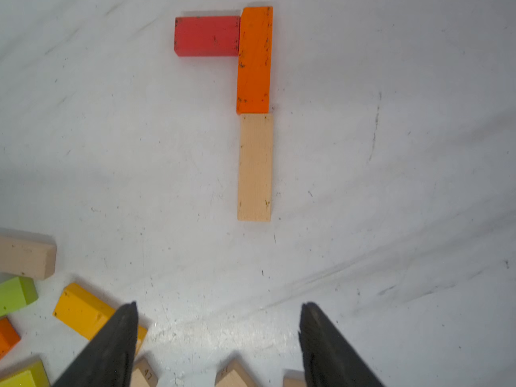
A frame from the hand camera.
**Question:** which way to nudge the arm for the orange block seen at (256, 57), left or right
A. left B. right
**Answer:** B

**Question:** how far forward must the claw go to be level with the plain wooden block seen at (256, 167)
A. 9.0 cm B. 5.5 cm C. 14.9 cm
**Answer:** C

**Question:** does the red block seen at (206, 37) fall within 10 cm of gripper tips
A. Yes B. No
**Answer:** B

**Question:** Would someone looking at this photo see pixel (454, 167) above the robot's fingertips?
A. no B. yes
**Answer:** B

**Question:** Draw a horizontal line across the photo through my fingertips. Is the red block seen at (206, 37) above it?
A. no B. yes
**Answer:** B

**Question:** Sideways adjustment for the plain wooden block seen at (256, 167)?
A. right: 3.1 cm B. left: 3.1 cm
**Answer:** A

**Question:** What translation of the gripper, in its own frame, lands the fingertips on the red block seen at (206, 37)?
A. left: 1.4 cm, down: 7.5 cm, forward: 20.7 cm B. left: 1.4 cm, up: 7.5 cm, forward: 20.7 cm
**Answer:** B

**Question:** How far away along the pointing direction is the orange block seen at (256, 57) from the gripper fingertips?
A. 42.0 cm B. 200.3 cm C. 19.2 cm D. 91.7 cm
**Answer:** C

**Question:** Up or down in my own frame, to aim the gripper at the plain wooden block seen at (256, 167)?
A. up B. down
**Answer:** B

